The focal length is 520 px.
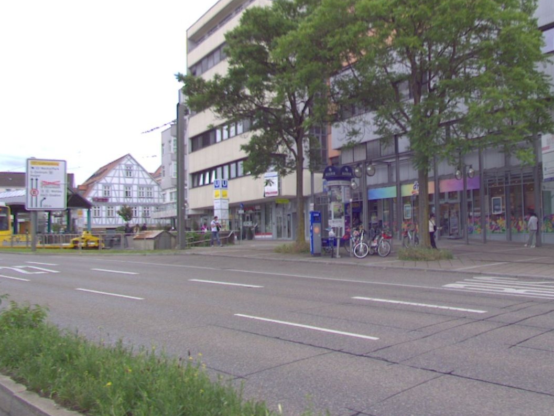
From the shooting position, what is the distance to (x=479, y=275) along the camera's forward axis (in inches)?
585

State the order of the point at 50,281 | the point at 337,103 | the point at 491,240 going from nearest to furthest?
the point at 50,281, the point at 337,103, the point at 491,240

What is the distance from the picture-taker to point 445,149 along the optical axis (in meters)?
17.4

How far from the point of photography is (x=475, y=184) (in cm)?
2708

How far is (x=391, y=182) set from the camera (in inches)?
1436

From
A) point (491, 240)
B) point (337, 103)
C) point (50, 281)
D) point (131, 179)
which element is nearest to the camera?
point (50, 281)

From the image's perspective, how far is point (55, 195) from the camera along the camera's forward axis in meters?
33.9

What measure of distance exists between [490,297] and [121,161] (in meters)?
72.0

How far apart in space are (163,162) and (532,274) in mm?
61196

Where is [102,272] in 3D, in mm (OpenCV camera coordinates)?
(-5698, 2074, 18513)

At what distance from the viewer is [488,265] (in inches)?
652

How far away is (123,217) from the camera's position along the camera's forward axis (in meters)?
70.4

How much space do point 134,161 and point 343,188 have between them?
184ft

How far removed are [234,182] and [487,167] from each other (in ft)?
83.9

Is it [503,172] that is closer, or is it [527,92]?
[527,92]

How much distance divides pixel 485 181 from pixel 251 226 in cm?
2884

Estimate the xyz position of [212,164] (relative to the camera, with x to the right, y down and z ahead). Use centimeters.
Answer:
(-625, -423, 5361)

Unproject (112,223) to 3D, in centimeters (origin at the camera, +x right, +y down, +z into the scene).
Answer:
(-2232, 201, 7663)

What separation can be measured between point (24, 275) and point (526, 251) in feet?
62.5

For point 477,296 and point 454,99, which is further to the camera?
point 454,99

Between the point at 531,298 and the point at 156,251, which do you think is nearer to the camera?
the point at 531,298

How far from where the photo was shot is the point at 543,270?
14.7 m

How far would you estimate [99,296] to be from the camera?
1171 cm
